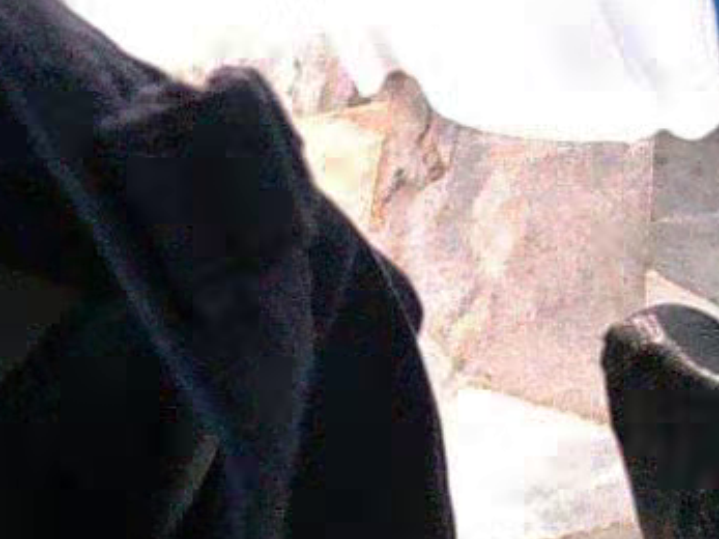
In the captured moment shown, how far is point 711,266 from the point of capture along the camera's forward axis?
733 mm

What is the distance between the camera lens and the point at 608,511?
70.0 centimetres

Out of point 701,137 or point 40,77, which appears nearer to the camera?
point 40,77

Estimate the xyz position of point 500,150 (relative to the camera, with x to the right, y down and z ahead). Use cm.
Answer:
(14.8, -12.5, 90.0)

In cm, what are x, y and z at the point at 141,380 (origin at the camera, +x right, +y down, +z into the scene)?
(-1.8, 0.9, 7.0)

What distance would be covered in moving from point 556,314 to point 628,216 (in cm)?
11.2

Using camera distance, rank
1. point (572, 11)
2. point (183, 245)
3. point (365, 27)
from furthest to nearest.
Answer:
point (365, 27), point (572, 11), point (183, 245)

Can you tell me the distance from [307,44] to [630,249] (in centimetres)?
55.4

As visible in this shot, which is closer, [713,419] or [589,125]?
[713,419]

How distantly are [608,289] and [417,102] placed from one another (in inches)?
13.51

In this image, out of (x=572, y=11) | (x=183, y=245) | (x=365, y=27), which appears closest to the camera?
(x=183, y=245)

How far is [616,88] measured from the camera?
775 mm

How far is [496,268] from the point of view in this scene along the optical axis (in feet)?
2.767

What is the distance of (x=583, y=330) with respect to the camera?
0.771 m

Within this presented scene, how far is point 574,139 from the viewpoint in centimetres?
85.9

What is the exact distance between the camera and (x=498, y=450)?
0.766m

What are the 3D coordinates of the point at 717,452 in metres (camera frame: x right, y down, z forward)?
(0.030, 0.015, 0.071)

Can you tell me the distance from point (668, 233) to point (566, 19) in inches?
8.23

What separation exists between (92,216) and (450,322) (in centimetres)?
79.6

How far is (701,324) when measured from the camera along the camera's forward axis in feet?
0.283

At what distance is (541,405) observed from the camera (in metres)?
0.762
